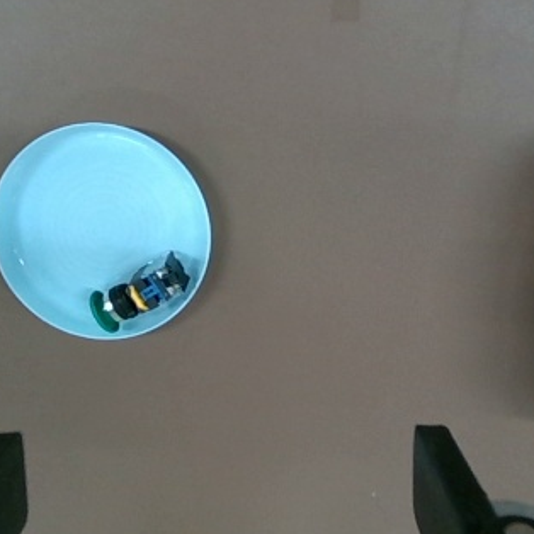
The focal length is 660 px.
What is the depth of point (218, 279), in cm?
56.6
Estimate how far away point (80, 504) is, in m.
0.61
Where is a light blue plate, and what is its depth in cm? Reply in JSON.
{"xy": [96, 198], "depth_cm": 55.6}
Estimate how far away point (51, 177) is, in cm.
55.3
